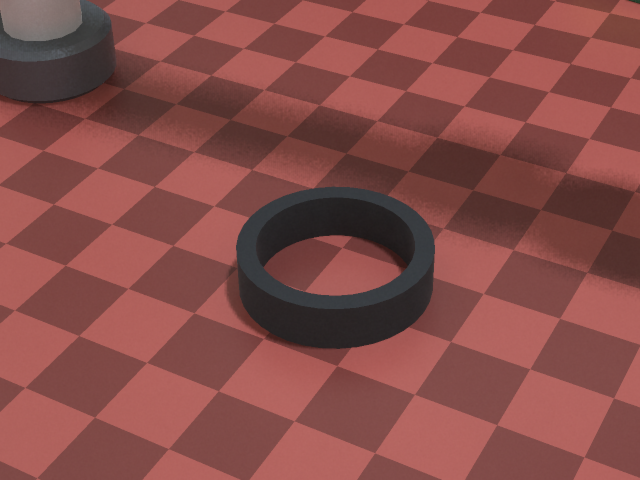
The distance between the lens and pixel column 403, row 235 is 59.3 centimeters.
Judging by eye, pixel column 57, row 91 is 72.0 centimeters from the camera.
Seen from the camera, pixel column 386, row 288 lies at a depth of 54.8 centimeters.
In this image, the depth of pixel column 338, row 123 is roughly 70.4 centimeters.
Pixel column 587, row 122 appears at a camera distance of 70.1 centimeters.
The distance from the camera to pixel column 503, row 304 is 57.4 centimeters.
